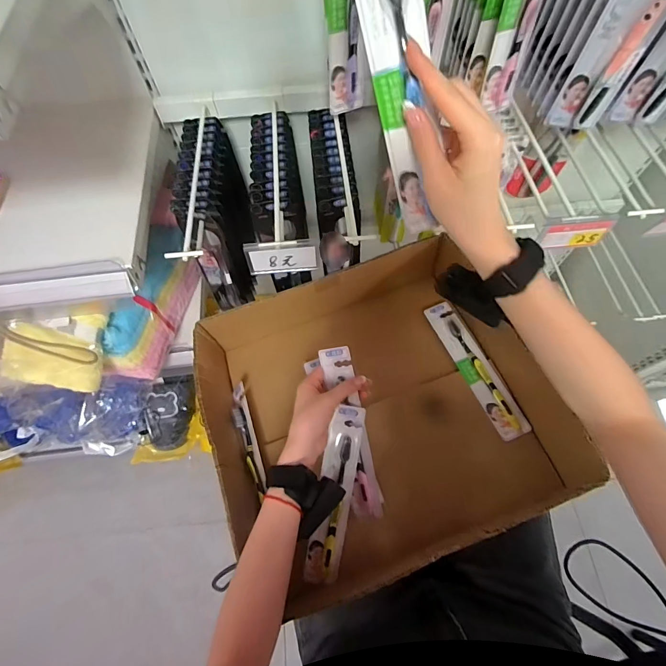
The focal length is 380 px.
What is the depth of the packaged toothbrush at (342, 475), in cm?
48.6
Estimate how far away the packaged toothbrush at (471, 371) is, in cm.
58.0
